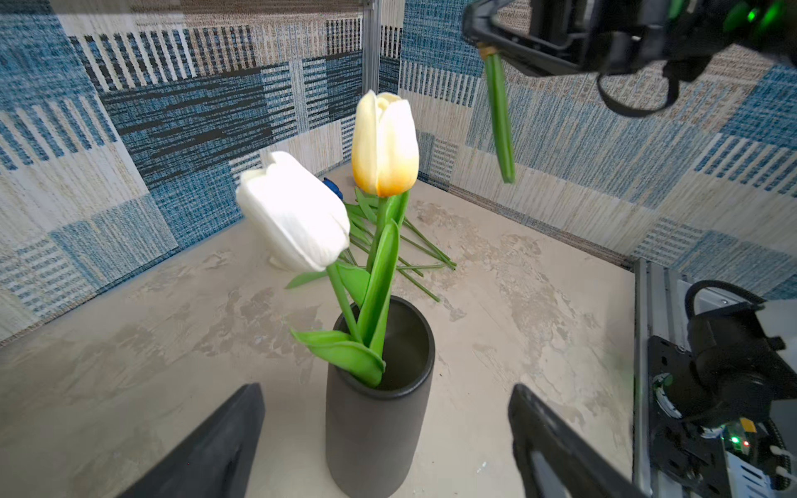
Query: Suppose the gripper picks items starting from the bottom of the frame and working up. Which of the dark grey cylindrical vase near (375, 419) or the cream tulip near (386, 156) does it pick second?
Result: the cream tulip
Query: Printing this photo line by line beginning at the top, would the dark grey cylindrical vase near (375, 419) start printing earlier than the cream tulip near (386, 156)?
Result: no
